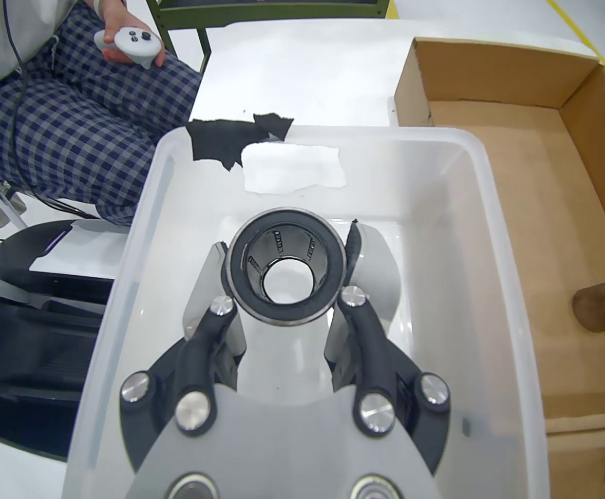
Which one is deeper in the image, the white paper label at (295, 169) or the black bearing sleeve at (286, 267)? That's the black bearing sleeve.
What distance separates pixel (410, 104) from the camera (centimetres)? Its depth is about 23 centimetres.
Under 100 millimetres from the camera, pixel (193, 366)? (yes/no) yes
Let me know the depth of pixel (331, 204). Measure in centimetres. The camera is 21 centimetres from pixel (331, 204).
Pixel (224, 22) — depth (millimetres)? It's roughly 655 millimetres from the lens.
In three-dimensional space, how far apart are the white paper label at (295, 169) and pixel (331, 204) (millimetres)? Straight line: 52 millimetres.
